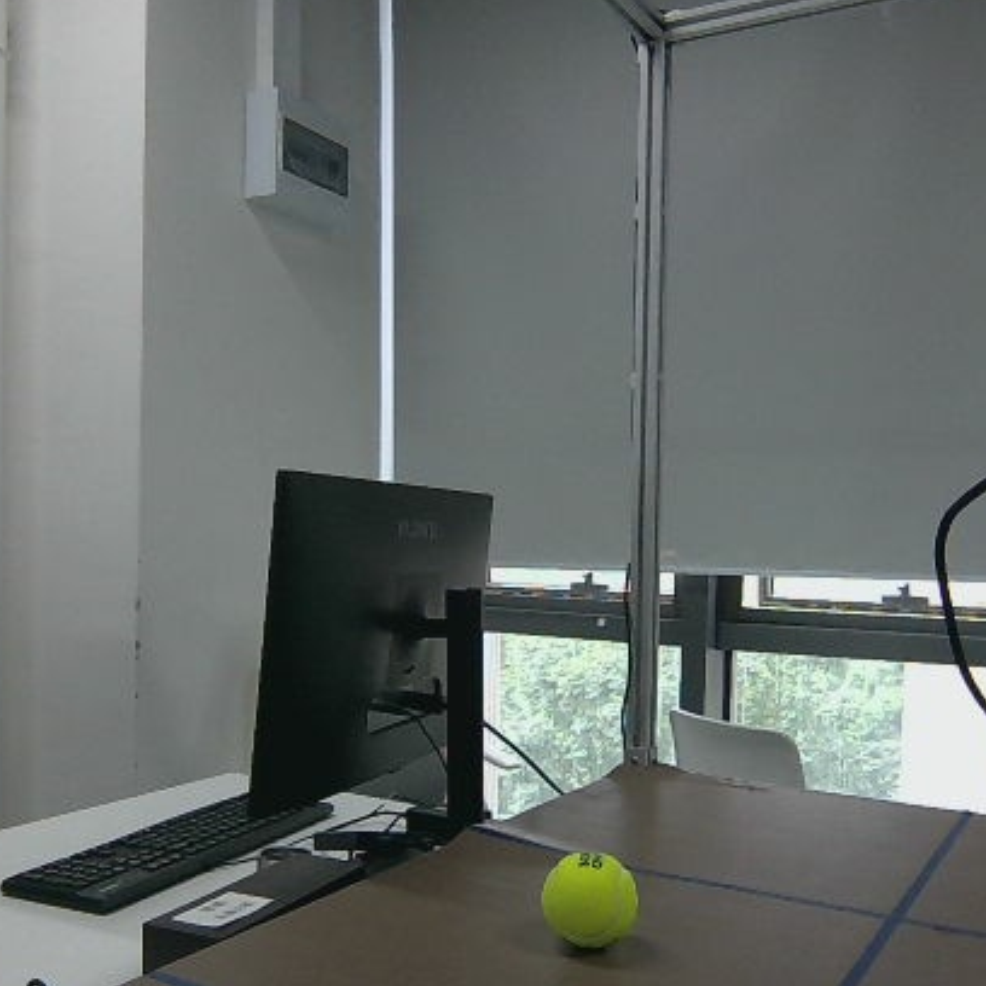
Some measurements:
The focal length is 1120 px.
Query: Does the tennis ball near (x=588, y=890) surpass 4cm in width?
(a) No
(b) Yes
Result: b
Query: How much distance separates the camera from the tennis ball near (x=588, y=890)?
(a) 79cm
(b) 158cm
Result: a
